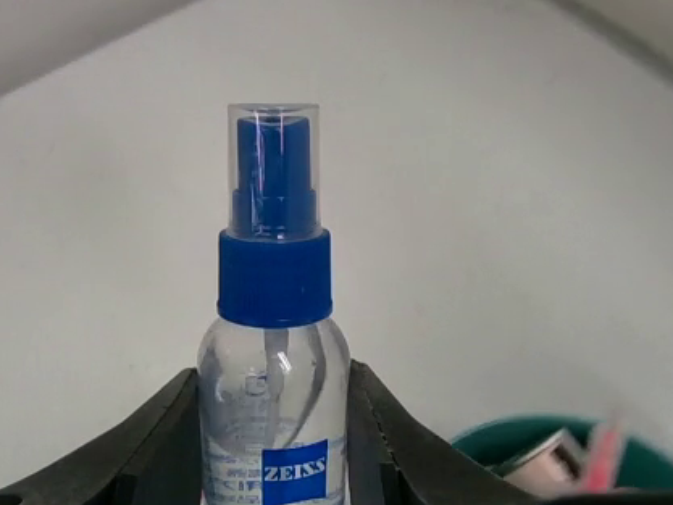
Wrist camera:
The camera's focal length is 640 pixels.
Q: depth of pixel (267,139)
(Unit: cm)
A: About 11.3 cm.
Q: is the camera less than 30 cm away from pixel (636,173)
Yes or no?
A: no
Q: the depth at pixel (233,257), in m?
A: Close to 0.118 m.
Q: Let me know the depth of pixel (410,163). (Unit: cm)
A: I'd estimate 48.3 cm.
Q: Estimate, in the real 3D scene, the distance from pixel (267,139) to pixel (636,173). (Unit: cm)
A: Close to 41.4 cm.
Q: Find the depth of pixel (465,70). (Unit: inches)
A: Close to 21.1 in.
